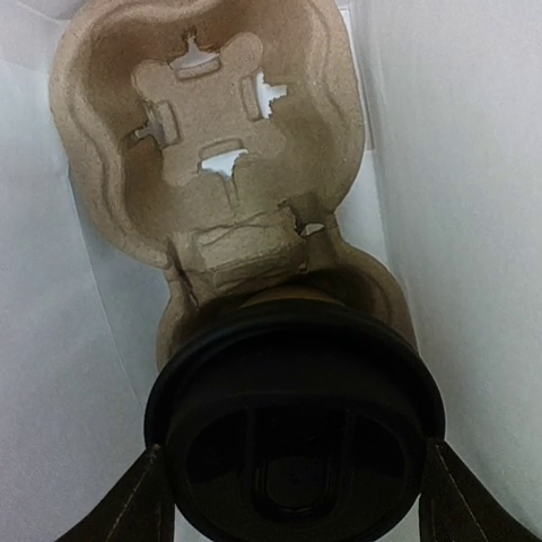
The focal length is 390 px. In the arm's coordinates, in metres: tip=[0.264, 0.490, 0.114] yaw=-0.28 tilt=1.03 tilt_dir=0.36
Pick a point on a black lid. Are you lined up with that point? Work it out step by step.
Black lid: pixel (297, 446)
Where the gripper would land, going straight down: (295, 469)
Offset right in the picture ≈ -0.005 m
Offset up in the picture ≈ 0.009 m
Picture right, in the arm's axes = (cos(yaw), sin(yaw)) = (cos(-0.28), sin(-0.28)) = (0.961, -0.276)
Picture up, in the arm's axes = (-sin(yaw), cos(yaw)) = (0.276, 0.961)
Move = offset right · picture right + offset up · picture up = -0.005 · (0.961, -0.276) + 0.009 · (0.276, 0.961) = (-0.002, 0.010) m
New position = tip + move = (0.264, 0.490) + (-0.002, 0.010) = (0.262, 0.500) m
Length of the move = √((-0.002)² + 0.010²) = 0.010 m
Lined up (within 0.02 m)? 0.010 < 0.02, so yes
